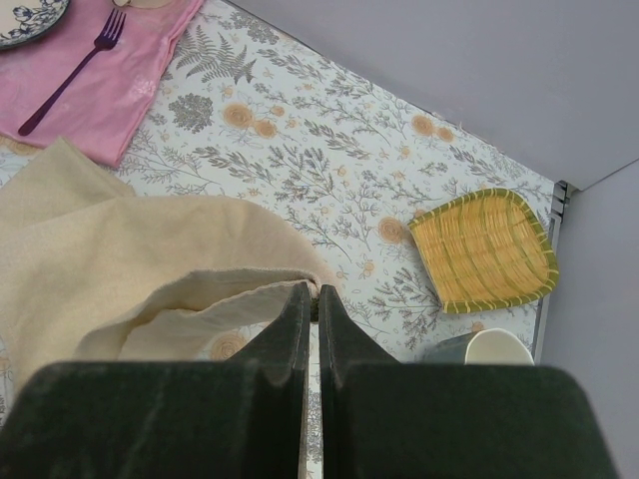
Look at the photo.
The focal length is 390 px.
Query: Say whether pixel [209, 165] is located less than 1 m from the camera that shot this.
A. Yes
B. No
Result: A
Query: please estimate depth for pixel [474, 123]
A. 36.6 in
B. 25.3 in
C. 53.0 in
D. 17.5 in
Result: B
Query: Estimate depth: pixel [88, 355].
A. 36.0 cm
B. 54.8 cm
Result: A
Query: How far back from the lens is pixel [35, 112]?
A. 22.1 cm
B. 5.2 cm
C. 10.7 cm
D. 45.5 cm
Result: D
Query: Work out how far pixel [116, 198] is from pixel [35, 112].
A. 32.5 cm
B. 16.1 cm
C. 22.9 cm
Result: B
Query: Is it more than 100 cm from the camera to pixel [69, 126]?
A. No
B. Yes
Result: A
